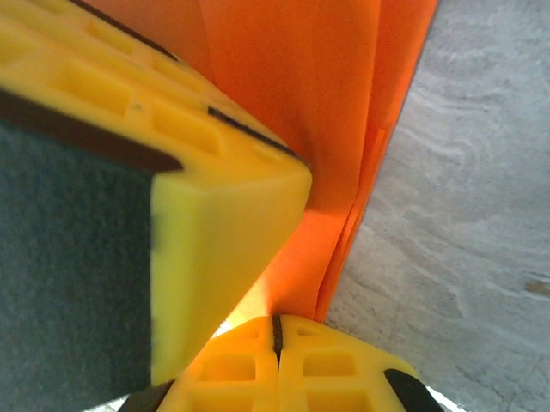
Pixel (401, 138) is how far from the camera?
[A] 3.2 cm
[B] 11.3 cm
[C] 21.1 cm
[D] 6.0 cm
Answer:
D
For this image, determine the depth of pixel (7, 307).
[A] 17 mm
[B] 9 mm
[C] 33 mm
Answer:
C
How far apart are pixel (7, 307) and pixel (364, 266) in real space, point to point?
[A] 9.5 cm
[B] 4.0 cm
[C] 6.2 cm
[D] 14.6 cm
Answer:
C
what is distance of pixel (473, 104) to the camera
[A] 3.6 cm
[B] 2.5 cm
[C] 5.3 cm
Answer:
C
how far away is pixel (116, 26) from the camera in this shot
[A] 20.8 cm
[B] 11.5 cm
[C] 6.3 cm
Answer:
C
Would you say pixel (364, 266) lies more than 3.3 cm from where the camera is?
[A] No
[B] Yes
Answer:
B
